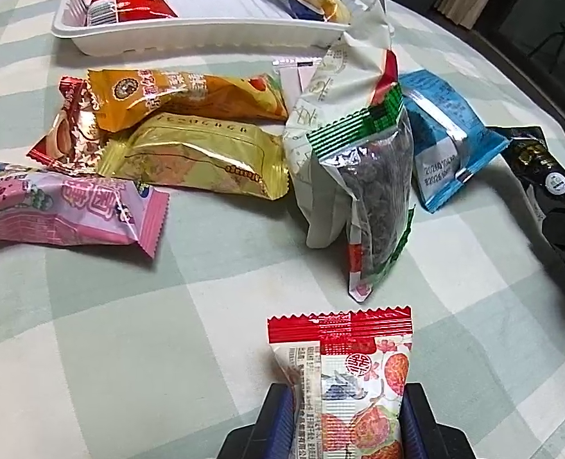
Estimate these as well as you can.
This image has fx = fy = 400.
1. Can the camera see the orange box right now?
no
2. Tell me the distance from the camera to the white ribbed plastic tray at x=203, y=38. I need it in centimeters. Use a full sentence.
The depth of the white ribbed plastic tray at x=203, y=38 is 30.8 centimetres.
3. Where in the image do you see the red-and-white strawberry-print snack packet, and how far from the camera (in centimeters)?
x=351, y=417, 10.4 centimetres
